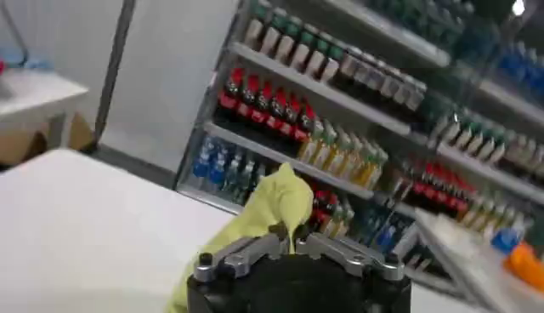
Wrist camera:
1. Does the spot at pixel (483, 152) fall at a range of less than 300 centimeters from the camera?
Yes
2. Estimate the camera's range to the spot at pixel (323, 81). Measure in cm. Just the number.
125
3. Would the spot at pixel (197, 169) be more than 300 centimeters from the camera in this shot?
No
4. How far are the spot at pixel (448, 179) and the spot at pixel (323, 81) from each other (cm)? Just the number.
86
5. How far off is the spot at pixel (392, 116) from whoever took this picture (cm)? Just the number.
135
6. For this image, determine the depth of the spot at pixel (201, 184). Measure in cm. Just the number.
136
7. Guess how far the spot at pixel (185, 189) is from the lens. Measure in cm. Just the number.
136
